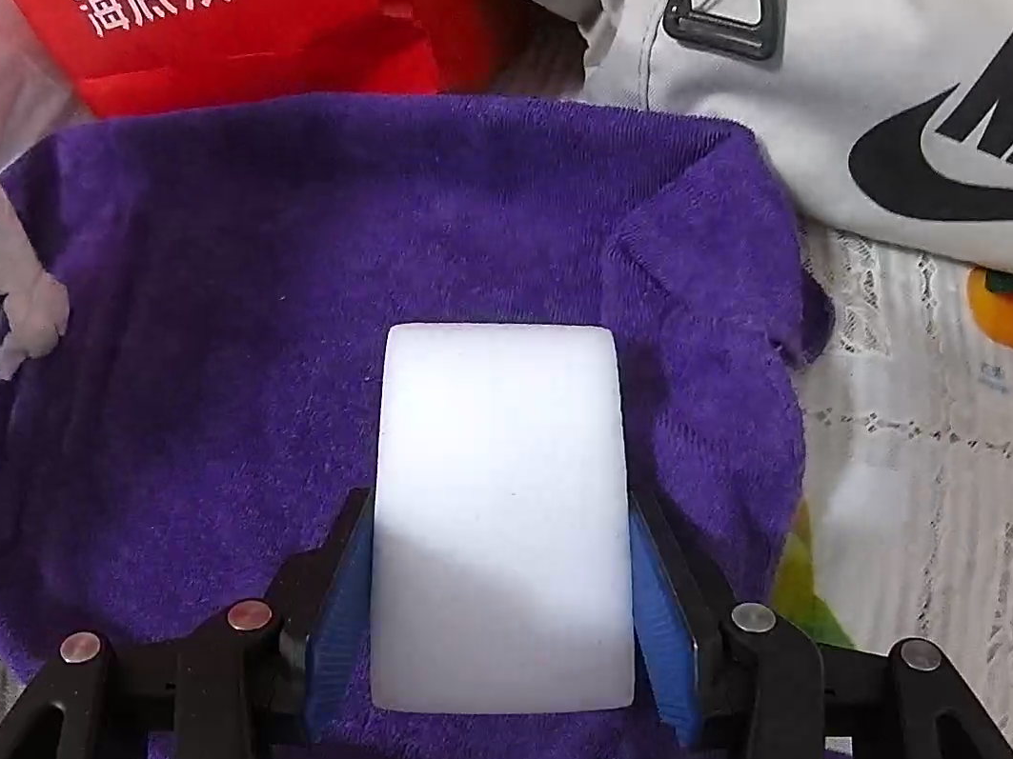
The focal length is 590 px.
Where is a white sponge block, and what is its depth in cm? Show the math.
Pixel: (501, 560)
Endpoints: (375, 519), (627, 519)
Size in pixels = 627 - 375 = 252 px
Real size ~ 4.9 cm
Depth = focal length * real size / size in pixels = 590 * 4.9 / 252 = 11.5 cm
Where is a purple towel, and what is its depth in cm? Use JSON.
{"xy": [237, 259], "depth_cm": 20.0}
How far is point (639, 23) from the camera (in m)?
0.149
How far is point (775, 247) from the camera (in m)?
0.134
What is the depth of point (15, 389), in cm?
19.0
